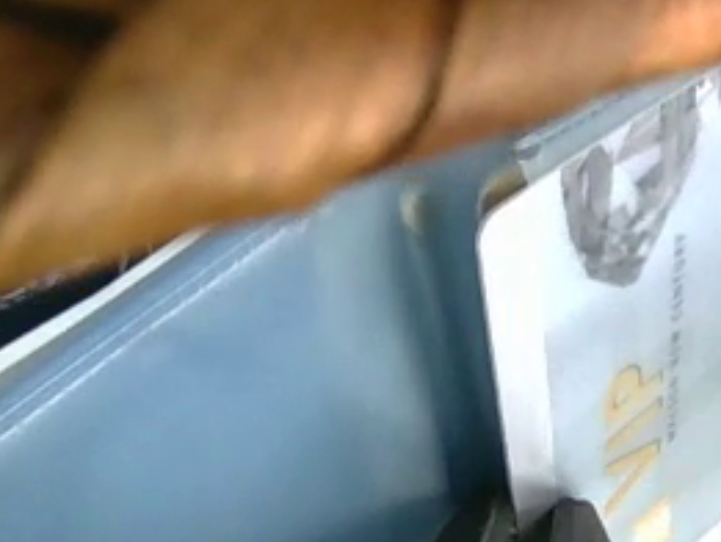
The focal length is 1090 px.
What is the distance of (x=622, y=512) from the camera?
0.158 m

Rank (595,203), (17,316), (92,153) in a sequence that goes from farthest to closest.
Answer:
(595,203) → (17,316) → (92,153)

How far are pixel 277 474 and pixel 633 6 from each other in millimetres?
94

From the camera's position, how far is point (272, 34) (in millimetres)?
26

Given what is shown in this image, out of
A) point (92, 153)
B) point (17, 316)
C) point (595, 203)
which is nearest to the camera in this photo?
point (92, 153)

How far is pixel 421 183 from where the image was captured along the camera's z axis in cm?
11.6

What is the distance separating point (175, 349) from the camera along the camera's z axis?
0.344ft

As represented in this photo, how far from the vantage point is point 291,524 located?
0.123m

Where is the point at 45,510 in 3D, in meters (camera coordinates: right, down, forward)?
(-0.028, 0.022, 0.104)

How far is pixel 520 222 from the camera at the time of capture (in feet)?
0.379

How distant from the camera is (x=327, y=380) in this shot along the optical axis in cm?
11.8

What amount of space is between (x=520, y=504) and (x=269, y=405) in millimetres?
39

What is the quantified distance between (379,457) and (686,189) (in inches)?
1.98

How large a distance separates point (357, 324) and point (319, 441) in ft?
0.046

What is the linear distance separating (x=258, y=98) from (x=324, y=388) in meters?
0.093

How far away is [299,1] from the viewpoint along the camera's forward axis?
27 millimetres

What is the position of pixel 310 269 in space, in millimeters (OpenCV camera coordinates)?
(-5, 0, 112)

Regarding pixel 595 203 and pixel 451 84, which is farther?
pixel 595 203

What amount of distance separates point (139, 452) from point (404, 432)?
0.111 ft

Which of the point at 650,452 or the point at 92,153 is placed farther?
the point at 650,452

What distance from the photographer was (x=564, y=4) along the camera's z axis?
30 mm

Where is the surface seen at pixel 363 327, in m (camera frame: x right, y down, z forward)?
(0.001, 0.006, 0.118)
